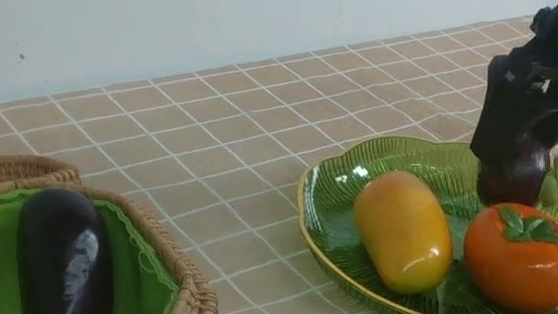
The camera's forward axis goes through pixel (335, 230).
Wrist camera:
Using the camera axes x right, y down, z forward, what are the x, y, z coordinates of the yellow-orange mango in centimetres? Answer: (4.2, -0.9, 62.3)
